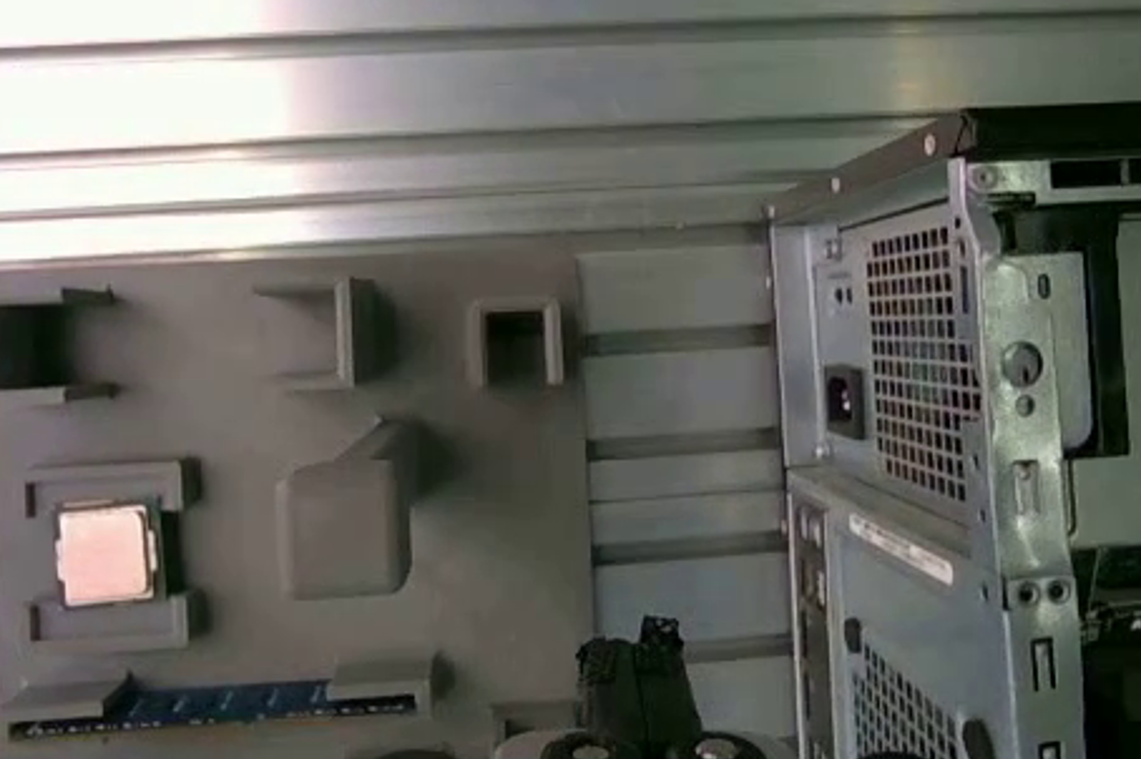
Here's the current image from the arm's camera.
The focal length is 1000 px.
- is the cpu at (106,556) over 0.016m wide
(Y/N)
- Y
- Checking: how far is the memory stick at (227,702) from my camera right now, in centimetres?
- roughly 34.9cm
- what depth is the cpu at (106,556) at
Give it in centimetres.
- roughly 34.7cm
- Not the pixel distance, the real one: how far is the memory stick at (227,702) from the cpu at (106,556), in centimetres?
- roughly 6.7cm
